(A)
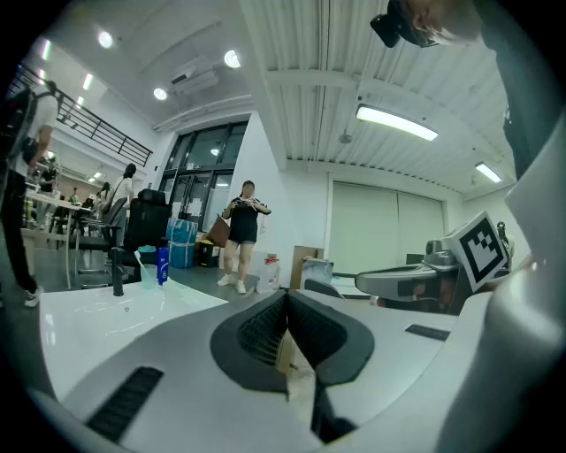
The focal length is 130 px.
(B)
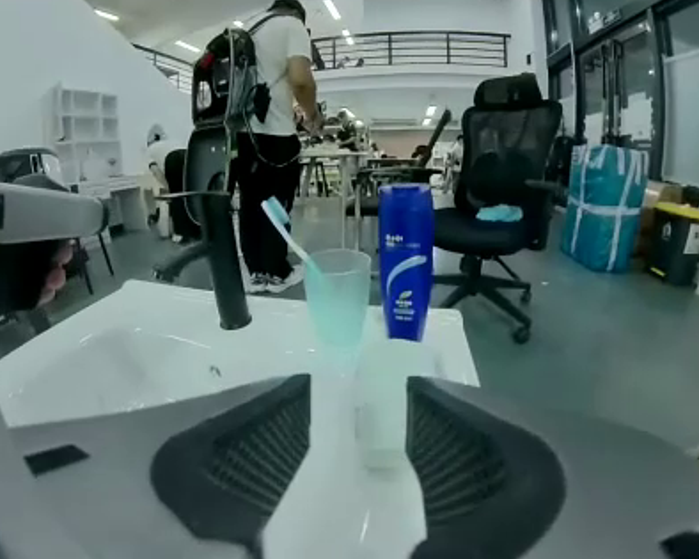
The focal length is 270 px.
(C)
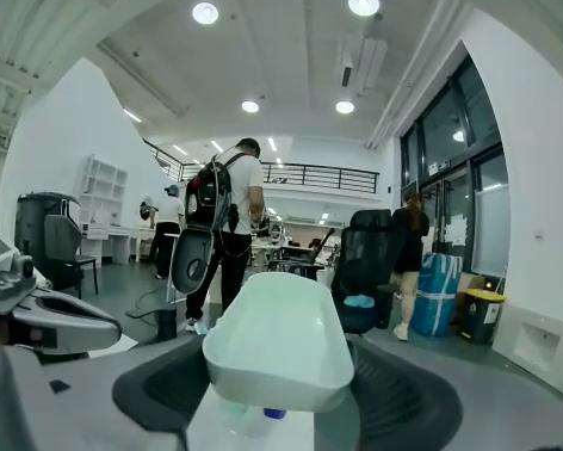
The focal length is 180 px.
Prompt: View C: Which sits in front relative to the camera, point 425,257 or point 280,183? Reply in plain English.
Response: Pretty sure it's point 425,257.

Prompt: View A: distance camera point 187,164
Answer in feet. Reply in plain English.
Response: Its depth is about 12.3 feet.

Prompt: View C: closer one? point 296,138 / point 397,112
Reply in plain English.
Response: Point 397,112 is nearer.

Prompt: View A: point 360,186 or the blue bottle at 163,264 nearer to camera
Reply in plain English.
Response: It looks like the blue bottle at 163,264 is nearer.

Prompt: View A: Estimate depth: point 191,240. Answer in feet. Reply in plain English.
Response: It's 7.2 feet away.

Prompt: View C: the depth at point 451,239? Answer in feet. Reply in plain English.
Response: Around 8.0 feet.

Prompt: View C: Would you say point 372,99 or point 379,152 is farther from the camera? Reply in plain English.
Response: Point 379,152 sits farther back.

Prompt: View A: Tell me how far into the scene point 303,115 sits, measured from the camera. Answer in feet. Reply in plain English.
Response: 5.2 feet.

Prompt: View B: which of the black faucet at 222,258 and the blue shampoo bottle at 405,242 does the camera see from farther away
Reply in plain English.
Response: Farther: the black faucet

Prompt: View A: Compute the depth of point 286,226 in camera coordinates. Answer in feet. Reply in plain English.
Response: Around 9.0 feet.

